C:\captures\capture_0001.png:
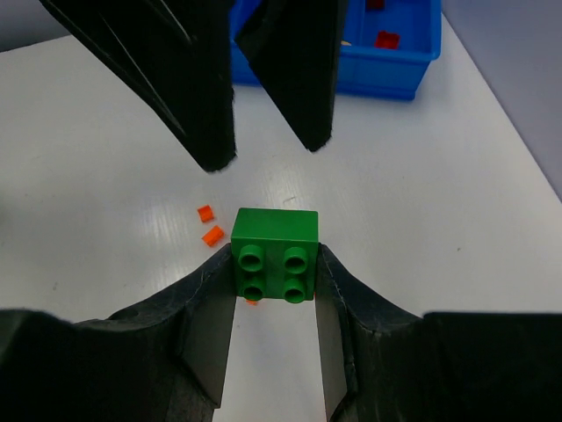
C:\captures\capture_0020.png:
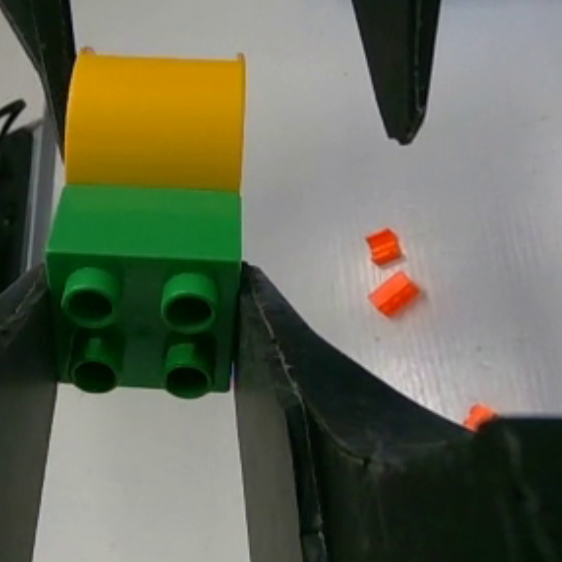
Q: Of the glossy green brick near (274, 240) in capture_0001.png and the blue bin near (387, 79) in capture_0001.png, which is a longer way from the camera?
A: It would be the blue bin.
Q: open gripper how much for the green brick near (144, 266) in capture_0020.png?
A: Somewhere near 3.0 cm.
